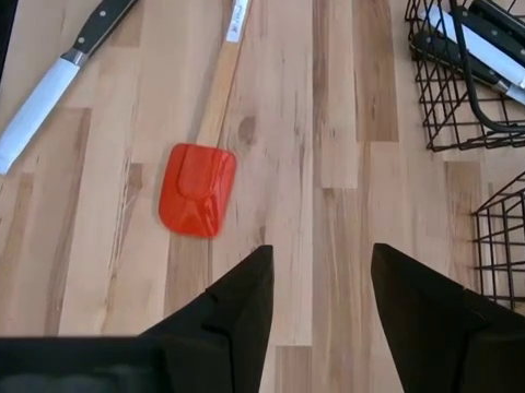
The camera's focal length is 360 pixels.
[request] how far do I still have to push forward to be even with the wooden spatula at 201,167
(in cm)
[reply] I'd say 22.2 centimetres.
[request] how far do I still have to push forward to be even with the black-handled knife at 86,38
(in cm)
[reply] I'd say 29.0 centimetres.
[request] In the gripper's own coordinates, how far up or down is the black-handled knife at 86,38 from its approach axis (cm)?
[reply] The gripper's vertical error to the black-handled knife at 86,38, expressed in its own frame, is 8.1 centimetres up.
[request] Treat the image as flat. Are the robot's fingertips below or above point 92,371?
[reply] The robot's fingertips appear above point 92,371 in the image.
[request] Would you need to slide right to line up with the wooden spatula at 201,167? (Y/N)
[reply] N
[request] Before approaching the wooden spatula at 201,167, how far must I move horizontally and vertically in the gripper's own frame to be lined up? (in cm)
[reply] To center the wooden spatula at 201,167 on the tool axis, the gripper moves 9.7 centimetres to the left and 3.4 centimetres down.
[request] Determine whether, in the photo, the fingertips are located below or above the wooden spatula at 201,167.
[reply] In the photo, the fingertips are below the wooden spatula at 201,167.
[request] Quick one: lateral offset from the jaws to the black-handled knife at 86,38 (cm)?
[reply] Roughly 22.0 centimetres to the left for the black-handled knife at 86,38.
